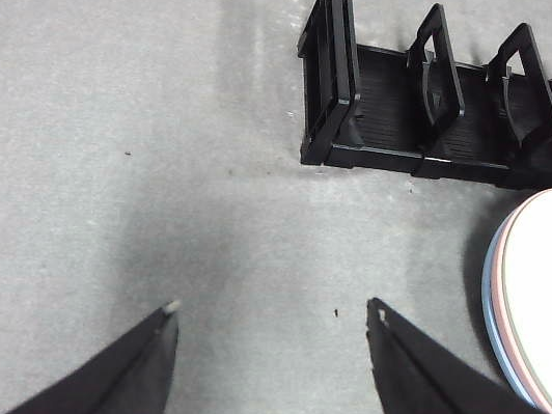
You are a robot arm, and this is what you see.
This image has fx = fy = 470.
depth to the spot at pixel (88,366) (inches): 3.5
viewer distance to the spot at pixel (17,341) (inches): 10.5
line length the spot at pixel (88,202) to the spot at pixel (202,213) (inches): 2.9
